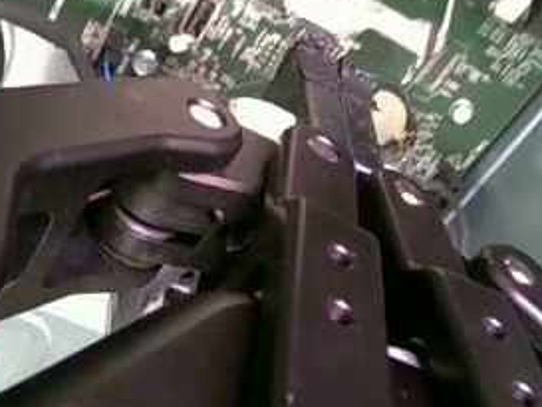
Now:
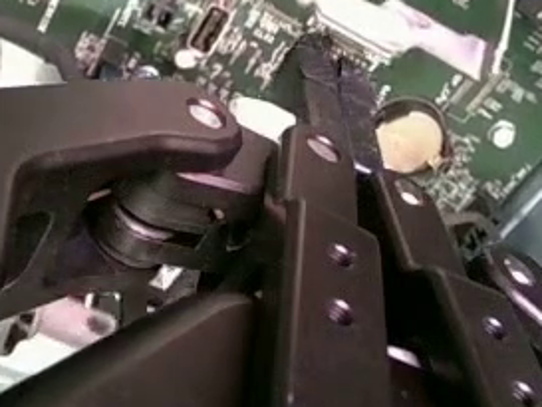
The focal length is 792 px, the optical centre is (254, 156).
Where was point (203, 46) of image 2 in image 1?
[194, 32]
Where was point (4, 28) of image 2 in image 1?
[19, 17]
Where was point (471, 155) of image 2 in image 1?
[434, 131]
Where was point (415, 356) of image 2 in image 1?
on the gripper
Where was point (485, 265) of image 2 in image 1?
on the gripper
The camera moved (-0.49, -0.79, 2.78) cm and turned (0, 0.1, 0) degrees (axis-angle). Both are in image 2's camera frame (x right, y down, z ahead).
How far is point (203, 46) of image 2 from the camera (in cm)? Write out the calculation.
Same point in image 1: (194, 32)
Lens distortion: small
With the camera's turn undone = (194, 32) rotated by (0, -0.1, 0) degrees = (193, 32)
Shift in y = 32 - 46 = -14 px
Pixels from centre = 32 - 156 = -124 px
Depth = (focal length * move down - pixels from centre * move ahead) / shift = (792 * (-0.79) - (-124) * 2.78) / (-14) = (-625.68 - (-344.72)) / (-14) = -280.96 / (-14) = 20.1 cm
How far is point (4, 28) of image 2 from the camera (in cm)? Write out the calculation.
Same point in image 1: (19, 17)
Lens distortion: small
With the camera's turn undone = (19, 17) rotated by (0, -0.1, 0) degrees = (17, 17)
Shift in x = 17 - 4 = 13 px
Pixels from centre = 17 - 254 = -237 px
Depth = (focal length * move right - pixels from centre * move ahead) / shift = (792 * (-0.49) - (-237) * 2.78) / 13 = (-388.08 - (-658.86)) / 13 = 270.78 / 13 = 20.8 cm
